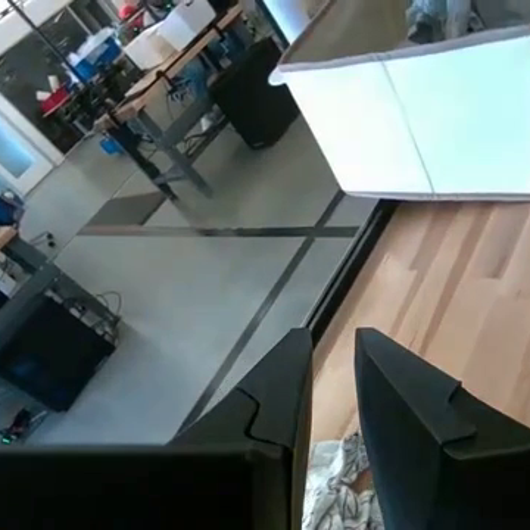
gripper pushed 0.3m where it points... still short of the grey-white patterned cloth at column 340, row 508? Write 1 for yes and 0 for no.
0

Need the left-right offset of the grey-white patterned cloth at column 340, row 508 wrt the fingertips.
0.026m to the right

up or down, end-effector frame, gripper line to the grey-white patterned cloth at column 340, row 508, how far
0.244m down

